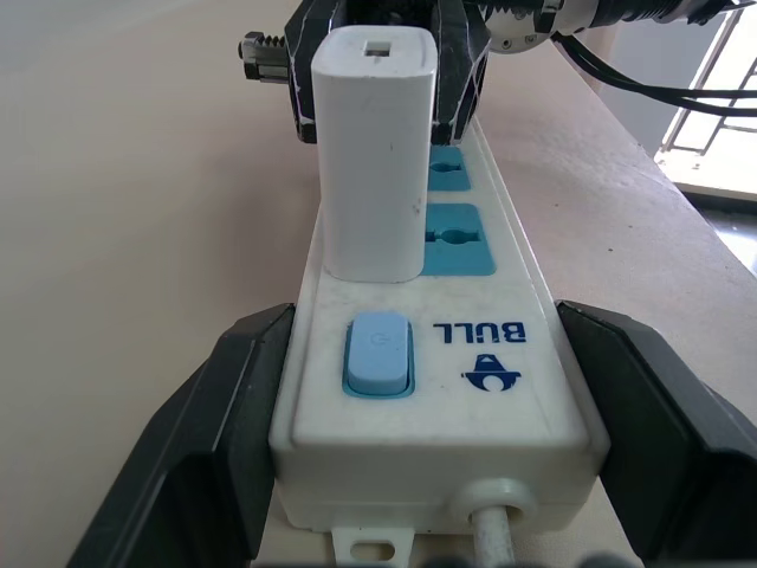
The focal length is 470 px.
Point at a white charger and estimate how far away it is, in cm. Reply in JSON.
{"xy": [375, 153], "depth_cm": 8.7}
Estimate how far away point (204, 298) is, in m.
0.146
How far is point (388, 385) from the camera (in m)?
0.080
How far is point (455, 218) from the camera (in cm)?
12.9
